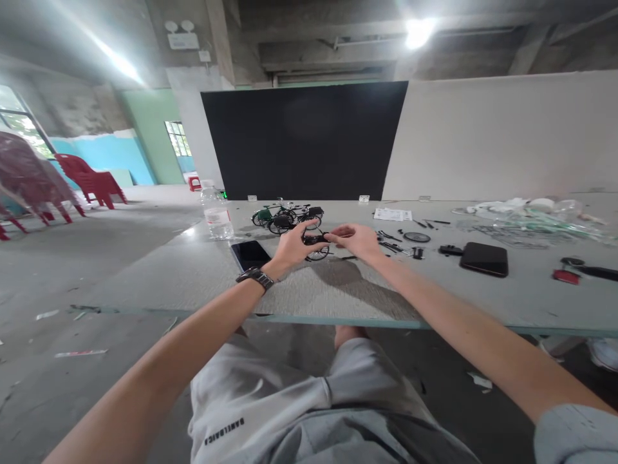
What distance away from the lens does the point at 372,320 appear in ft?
1.069

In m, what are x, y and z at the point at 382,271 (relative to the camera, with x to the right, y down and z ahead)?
(0.124, 0.089, 0.357)

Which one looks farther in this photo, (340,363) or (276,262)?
(340,363)

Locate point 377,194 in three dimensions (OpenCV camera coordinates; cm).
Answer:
(32.9, -24.5, 100.1)

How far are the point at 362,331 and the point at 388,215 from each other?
56.5 centimetres

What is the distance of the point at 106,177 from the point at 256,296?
4.538 m

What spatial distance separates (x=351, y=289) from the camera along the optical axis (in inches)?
15.25

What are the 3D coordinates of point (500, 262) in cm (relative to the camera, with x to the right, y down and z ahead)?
(42.1, 9.0, 48.0)

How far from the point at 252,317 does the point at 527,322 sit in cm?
42.4

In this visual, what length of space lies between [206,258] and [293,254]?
24.6 centimetres

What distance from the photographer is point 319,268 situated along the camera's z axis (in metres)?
0.447

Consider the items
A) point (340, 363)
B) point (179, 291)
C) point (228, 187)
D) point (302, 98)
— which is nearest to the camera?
point (179, 291)

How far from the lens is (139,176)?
210.04 inches

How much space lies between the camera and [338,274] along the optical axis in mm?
427

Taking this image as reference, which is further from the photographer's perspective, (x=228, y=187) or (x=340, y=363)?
(x=228, y=187)

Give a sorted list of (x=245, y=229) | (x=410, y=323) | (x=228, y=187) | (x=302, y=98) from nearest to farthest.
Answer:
(x=410, y=323) < (x=245, y=229) < (x=302, y=98) < (x=228, y=187)

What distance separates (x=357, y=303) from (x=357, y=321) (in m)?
0.039

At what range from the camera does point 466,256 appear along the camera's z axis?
505mm

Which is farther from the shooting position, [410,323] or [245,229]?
[245,229]

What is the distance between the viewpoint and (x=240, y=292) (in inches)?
12.08

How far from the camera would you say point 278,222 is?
1.891ft

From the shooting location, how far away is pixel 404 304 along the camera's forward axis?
353 millimetres

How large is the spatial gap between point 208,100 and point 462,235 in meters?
1.117
